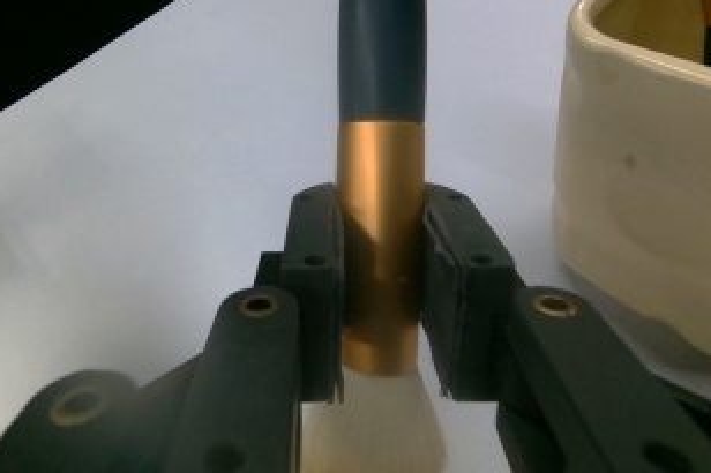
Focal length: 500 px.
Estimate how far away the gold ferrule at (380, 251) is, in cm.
8.2
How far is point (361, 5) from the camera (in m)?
0.08
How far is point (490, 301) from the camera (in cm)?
6.7
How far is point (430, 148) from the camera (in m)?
0.26
